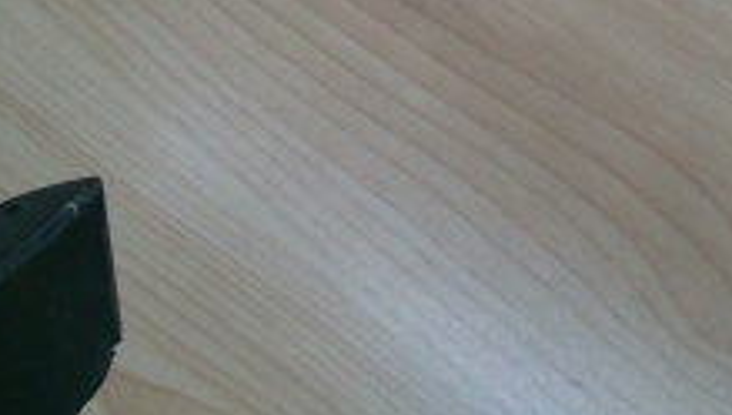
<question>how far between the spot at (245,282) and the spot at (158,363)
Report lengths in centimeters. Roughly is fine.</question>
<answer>3</answer>
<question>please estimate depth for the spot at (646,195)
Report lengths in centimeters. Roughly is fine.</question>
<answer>19</answer>
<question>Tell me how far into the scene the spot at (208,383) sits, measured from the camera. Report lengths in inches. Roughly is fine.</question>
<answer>7</answer>
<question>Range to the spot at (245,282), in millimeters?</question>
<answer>182</answer>
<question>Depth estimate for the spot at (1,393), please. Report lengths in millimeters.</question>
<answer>68</answer>
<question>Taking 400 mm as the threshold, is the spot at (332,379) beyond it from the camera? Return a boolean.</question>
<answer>false</answer>
